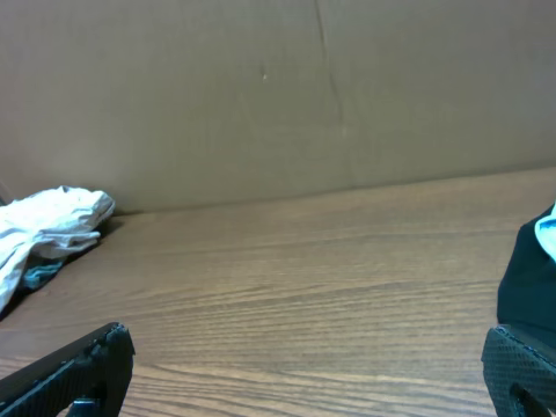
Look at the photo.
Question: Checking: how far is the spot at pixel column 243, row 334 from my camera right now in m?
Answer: around 0.391 m

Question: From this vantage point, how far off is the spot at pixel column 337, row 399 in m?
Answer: around 0.291 m

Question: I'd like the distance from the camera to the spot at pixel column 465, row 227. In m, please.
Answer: around 0.447 m

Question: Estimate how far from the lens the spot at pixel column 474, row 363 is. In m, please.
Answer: around 0.281 m

